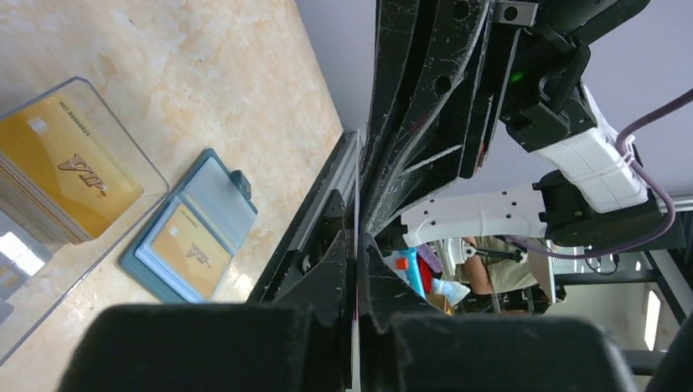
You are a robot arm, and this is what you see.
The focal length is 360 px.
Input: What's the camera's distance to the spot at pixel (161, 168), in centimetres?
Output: 34.6 centimetres
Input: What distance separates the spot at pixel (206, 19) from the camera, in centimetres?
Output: 43.1 centimetres
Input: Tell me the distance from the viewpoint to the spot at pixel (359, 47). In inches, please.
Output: 28.0 inches
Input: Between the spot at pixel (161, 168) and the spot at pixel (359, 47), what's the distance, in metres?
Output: 0.496 metres
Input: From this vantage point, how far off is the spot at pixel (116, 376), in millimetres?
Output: 31 millimetres
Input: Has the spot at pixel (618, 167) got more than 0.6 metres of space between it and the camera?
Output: No
